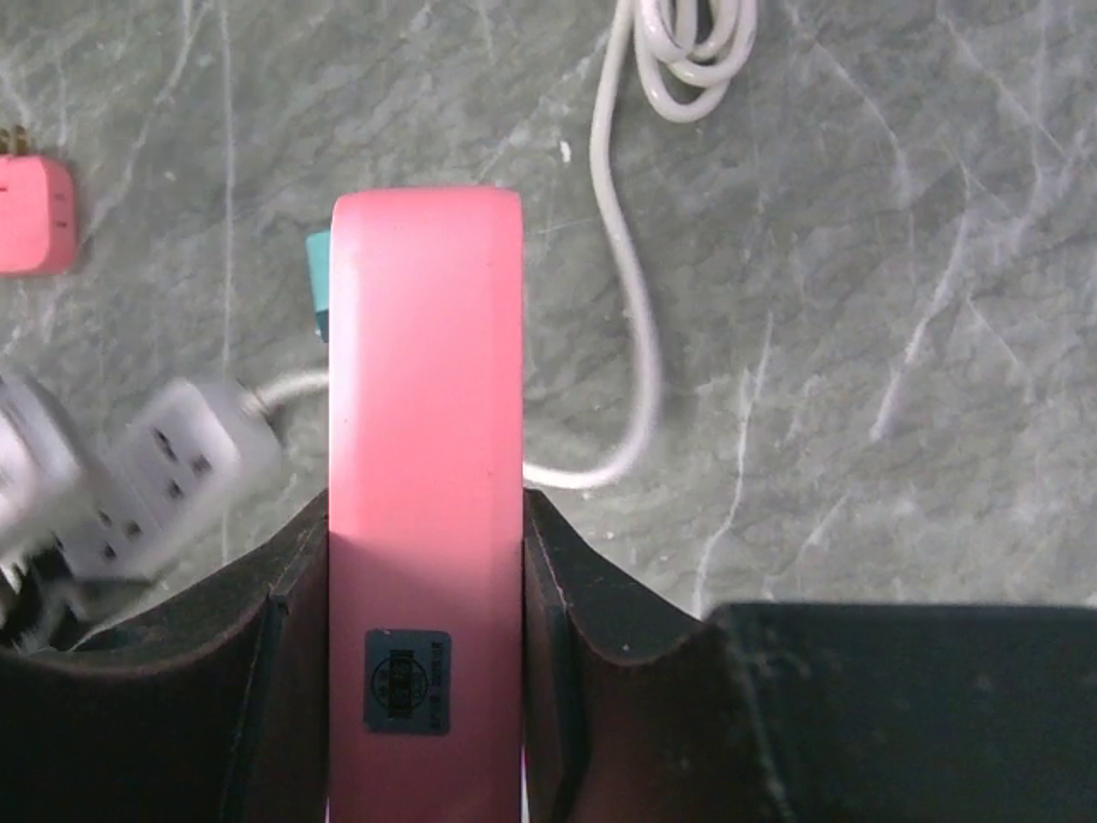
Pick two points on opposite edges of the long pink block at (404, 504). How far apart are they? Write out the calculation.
Real size ≈ 3.0 cm
Opposite edges: (328, 504), (523, 504)
Size in the image = 523 - 328 = 195 px
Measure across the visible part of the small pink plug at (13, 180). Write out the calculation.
Real size ≈ 7.6 cm
Opposite edges: (11, 127), (17, 275)
Size in the image = √((17 - 11)² + (275 - 127)²) = 148 px
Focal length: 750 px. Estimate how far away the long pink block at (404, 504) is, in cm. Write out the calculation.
Depth = focal length · real size / size in the image = 750 · 3.0 / 195 = 11.5 cm
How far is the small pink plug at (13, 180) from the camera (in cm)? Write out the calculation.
Depth = focal length · real size / size in the image = 750 · 7.6 / 148 = 38.5 cm
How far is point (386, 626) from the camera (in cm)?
11.1
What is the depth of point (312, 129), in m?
0.33
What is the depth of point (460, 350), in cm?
11.5
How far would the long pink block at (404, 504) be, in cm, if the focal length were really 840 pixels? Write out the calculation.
Depth = focal length · real size / size in the image = 840 · 3.0 / 195 = 12.9 cm
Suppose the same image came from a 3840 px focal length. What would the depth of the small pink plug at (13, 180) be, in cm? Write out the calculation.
Depth = focal length · real size / size in the image = 3840 · 7.6 / 148 = 197.2 cm
